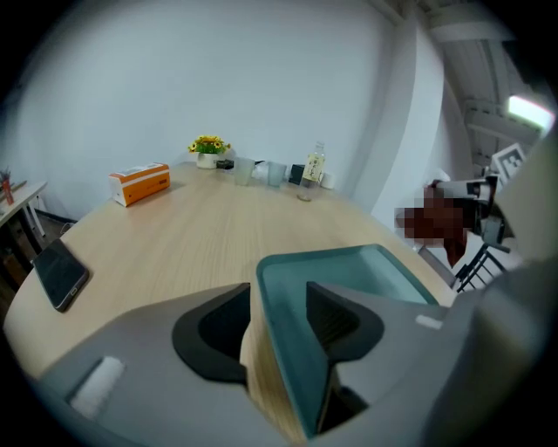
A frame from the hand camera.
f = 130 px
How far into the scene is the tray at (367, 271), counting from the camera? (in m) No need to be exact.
around 0.23 m

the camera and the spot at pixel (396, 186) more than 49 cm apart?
yes

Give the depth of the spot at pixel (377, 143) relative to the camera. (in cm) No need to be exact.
around 84 cm

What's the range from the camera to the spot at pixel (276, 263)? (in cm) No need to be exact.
around 20 cm

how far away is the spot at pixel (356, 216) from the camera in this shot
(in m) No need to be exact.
around 0.50 m

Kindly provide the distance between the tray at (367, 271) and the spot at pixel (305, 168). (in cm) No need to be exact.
around 38 cm

